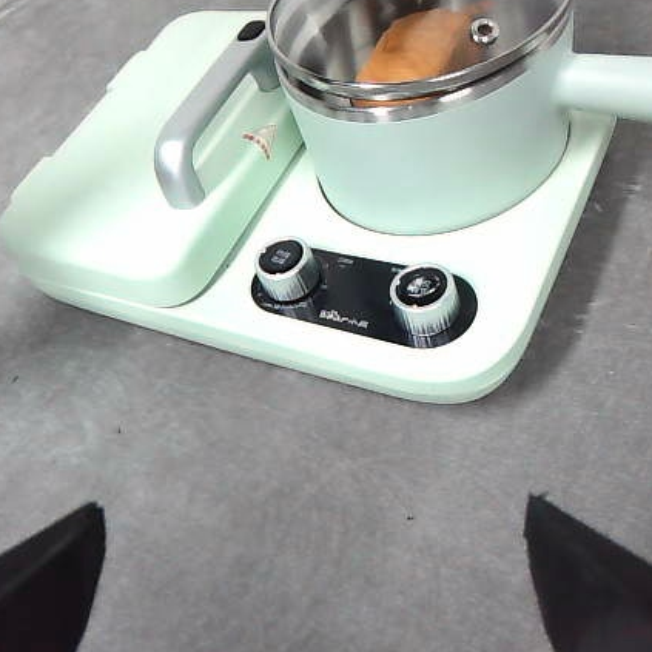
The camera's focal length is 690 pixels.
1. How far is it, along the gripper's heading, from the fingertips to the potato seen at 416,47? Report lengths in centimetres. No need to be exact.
29
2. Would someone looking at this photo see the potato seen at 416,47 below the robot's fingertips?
no
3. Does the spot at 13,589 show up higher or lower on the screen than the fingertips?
lower
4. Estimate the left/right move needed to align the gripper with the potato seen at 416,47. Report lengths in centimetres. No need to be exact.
right by 5
